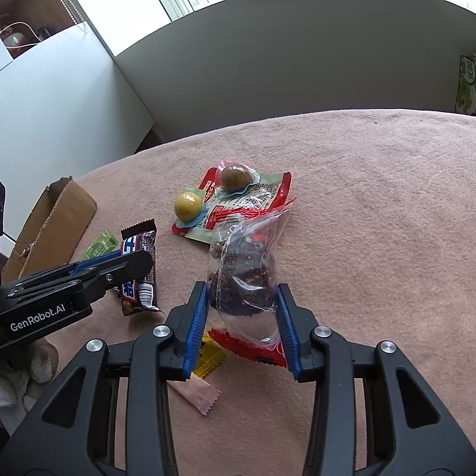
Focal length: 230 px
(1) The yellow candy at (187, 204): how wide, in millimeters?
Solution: Edge to edge, the yellow candy at (187, 204) spans 26 millimeters.
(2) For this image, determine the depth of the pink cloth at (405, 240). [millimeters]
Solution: Relative to the camera, the pink cloth at (405, 240) sits at a depth of 124 millimeters.
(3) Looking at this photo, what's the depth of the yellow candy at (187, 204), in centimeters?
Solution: The camera is separated from the yellow candy at (187, 204) by 19.0 centimeters.
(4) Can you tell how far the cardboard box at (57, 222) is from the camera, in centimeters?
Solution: In camera coordinates, the cardboard box at (57, 222) has a depth of 22.7 centimeters.
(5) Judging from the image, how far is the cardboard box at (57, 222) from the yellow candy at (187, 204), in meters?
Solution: The actual distance between the cardboard box at (57, 222) and the yellow candy at (187, 204) is close to 0.200 meters.
